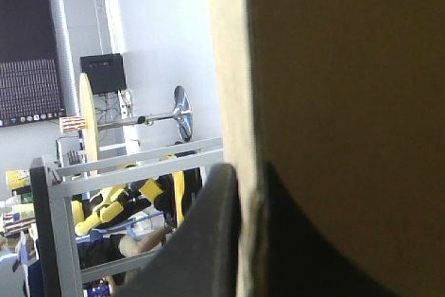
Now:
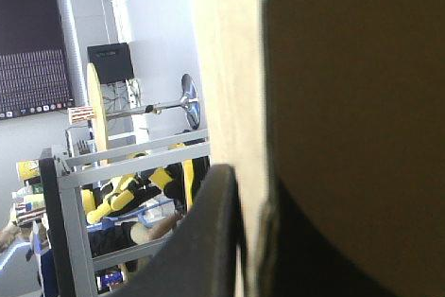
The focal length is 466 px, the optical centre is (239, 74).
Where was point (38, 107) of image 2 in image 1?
[28, 116]
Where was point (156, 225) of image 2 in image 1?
[145, 238]
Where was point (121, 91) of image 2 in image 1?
[113, 102]
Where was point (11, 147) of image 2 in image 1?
[0, 156]
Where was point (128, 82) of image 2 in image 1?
[121, 93]
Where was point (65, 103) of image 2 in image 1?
[56, 113]
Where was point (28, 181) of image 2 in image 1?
[16, 191]
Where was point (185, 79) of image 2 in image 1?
[178, 91]
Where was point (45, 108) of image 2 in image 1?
[36, 117]
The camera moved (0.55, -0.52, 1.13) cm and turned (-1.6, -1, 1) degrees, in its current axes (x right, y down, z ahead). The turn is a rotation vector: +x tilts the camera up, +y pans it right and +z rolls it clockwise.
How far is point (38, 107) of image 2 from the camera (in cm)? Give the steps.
Match in image 1: (28, 116)
Lens distortion: small
With the camera's turn undone = (28, 116) rotated by (1.6, 1, -1) degrees = (39, 106)
Shift in x = 39 - 38 = 1 px, too small to triangulate
Depth by eye ≈ 470.3 cm
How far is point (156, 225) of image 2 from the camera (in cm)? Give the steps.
Match in image 1: (145, 238)
Lens distortion: small
With the camera's turn undone = (145, 238) rotated by (1.6, 1, -1) degrees = (157, 225)
Shift in x = 157 - 156 = 1 px, too small to triangulate
Depth by eye ≈ 387.7 cm
